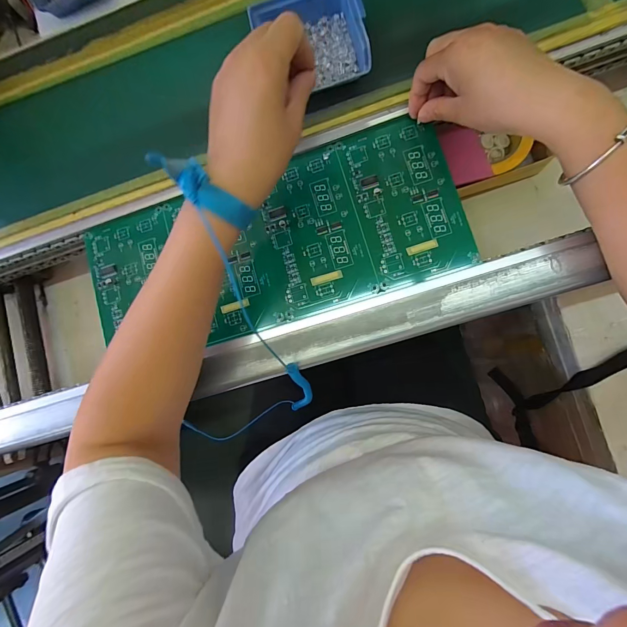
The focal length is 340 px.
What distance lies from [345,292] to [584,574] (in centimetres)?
25.9

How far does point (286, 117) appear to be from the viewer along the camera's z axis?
258 mm

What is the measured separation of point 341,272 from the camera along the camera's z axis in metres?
0.357

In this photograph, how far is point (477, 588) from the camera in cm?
20.2

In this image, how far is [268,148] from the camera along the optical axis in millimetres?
253

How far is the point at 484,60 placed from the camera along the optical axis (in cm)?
27.5

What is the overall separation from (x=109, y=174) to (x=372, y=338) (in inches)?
19.60

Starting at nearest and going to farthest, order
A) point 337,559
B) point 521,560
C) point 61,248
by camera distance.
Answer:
point 521,560
point 337,559
point 61,248

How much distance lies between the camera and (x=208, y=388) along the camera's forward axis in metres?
0.344

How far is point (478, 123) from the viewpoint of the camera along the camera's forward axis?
0.299 metres

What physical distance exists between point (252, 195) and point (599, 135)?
25.9 cm

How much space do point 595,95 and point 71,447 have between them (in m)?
0.474

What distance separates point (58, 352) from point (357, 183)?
18.76 inches

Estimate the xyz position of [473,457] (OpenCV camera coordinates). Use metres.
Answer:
(0.135, 0.122, 0.290)

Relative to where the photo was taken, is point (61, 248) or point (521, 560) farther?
point (61, 248)

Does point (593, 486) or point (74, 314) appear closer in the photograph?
point (593, 486)

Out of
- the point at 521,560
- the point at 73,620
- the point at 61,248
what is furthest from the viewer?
the point at 61,248

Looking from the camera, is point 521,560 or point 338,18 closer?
point 521,560

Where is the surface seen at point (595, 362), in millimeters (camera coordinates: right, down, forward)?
(413, 71, 504)

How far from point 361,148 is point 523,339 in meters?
0.504

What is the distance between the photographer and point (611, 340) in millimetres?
502

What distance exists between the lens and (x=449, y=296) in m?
0.329

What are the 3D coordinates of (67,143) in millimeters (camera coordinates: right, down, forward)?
(-354, -244, 494)
